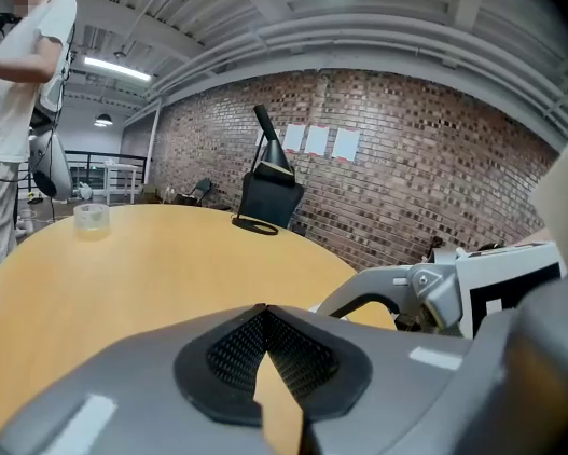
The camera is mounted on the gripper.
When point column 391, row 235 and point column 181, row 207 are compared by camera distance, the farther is point column 391, row 235.
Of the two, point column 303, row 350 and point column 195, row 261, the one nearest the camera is point column 303, row 350.
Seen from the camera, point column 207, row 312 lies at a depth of 8.7 inches.
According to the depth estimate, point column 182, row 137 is 101.4 inches from the camera.
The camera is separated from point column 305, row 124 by 62.3 inches.
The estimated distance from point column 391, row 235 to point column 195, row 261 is 61.2 inches.
